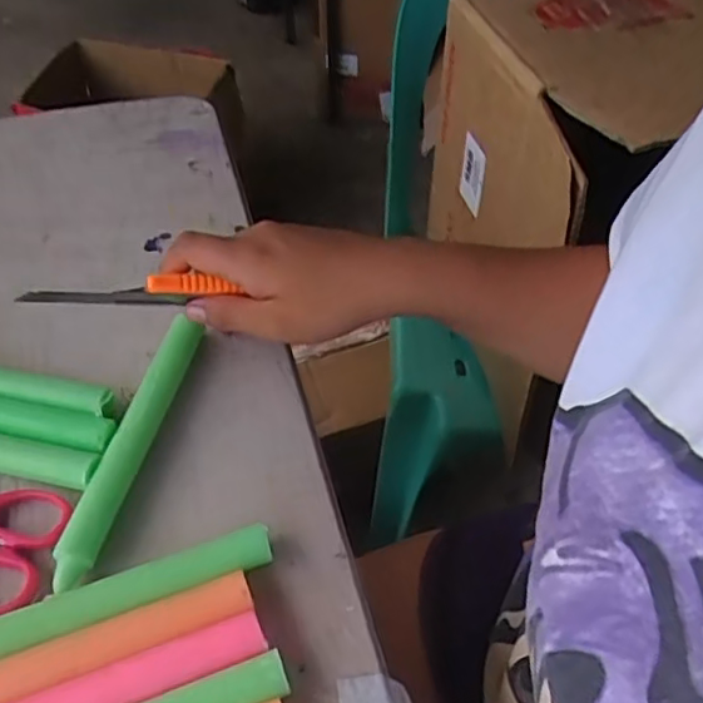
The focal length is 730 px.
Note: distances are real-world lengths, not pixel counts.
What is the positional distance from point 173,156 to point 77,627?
368 mm

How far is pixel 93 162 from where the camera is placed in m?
0.537

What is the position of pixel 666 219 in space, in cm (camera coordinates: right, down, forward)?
(11.9, -5.0, 27.3)

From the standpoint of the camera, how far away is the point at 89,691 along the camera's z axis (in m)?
0.307

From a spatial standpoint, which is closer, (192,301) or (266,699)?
(266,699)

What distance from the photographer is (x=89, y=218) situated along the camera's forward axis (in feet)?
1.671

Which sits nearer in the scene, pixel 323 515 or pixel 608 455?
pixel 608 455

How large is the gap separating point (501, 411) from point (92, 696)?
0.534 m

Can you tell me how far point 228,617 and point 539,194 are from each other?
43.5 cm

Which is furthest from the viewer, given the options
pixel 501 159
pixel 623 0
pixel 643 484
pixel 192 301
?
pixel 623 0

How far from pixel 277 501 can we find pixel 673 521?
0.198 metres

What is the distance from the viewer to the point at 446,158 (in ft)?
2.727

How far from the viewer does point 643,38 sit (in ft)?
2.258

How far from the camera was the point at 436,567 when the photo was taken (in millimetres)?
541

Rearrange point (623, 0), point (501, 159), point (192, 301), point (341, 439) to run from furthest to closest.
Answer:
1. point (341, 439)
2. point (623, 0)
3. point (501, 159)
4. point (192, 301)

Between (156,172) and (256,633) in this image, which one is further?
(156,172)

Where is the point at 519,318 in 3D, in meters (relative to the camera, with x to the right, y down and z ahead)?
(0.098, -0.019, 0.427)

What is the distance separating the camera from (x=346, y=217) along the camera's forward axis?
1.493m

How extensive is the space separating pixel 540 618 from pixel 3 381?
0.304 meters

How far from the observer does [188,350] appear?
42.6cm

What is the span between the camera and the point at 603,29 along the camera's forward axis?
69.9 cm

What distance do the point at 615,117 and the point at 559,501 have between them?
0.346 m

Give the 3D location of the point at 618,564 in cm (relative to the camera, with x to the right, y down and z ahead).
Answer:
(9.7, 7.7, 26.3)
